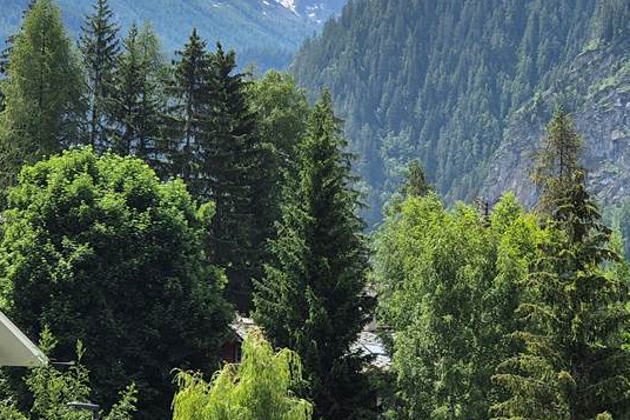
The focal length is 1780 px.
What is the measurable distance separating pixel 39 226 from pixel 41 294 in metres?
3.25

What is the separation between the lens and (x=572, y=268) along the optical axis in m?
74.8

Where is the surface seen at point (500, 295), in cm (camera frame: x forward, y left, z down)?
(7923, -821, 380)

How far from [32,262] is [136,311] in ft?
16.2

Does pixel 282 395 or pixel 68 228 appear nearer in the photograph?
pixel 282 395

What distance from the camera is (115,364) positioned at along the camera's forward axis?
7446 cm

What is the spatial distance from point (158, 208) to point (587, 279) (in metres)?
19.1

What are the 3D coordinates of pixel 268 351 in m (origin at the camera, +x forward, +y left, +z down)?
(66.02, 1.72, 5.21)

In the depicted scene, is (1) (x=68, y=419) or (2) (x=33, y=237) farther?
(2) (x=33, y=237)

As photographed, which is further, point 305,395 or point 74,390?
point 305,395

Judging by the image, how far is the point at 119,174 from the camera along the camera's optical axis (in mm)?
79879

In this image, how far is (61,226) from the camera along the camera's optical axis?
3044 inches

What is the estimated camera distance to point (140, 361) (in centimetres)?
7591

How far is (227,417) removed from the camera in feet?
207

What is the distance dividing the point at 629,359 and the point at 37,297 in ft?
81.7

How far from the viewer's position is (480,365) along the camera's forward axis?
7788 cm

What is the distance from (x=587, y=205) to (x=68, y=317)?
2259 cm

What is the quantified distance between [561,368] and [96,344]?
19.4 meters

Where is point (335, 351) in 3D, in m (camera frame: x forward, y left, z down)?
(79.58, -0.91, 6.28)

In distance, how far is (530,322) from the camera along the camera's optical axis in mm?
77957

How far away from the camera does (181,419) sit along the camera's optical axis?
63.4 meters
